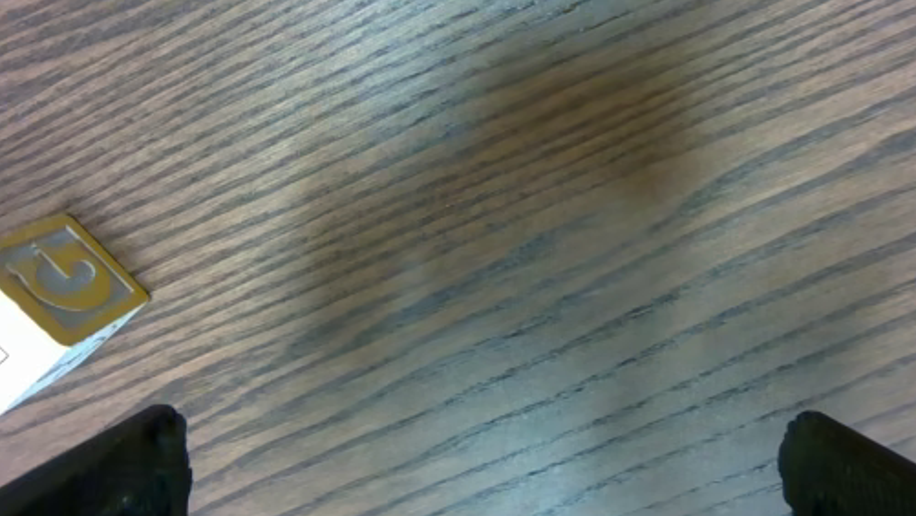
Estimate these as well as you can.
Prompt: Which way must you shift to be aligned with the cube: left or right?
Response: For alignment with the cube, the direction of travel is left.

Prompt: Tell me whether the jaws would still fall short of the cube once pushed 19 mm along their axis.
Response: Yes.

